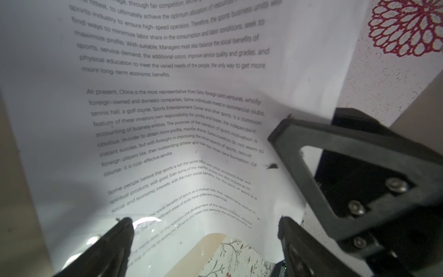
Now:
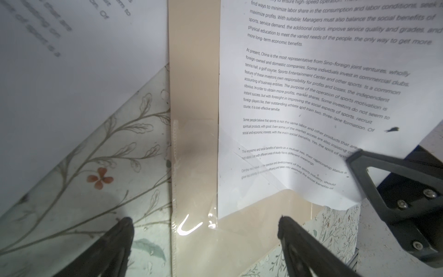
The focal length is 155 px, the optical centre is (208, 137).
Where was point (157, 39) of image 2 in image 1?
out of view
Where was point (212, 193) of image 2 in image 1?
out of view
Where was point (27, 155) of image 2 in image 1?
out of view
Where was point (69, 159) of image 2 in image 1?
out of view
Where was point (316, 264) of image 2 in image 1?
on the gripper
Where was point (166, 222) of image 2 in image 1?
out of view
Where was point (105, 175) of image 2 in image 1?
out of view
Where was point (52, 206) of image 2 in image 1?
out of view
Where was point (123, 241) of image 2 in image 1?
on the gripper
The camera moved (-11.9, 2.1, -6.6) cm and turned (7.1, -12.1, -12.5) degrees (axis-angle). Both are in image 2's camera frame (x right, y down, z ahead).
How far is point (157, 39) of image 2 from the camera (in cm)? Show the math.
Same point in image 1: out of view, so can't triangulate
Depth by eye ≈ 10.4 cm
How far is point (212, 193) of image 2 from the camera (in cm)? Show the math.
Same point in image 1: out of view, so can't triangulate
Depth by eye ≈ 14.1 cm
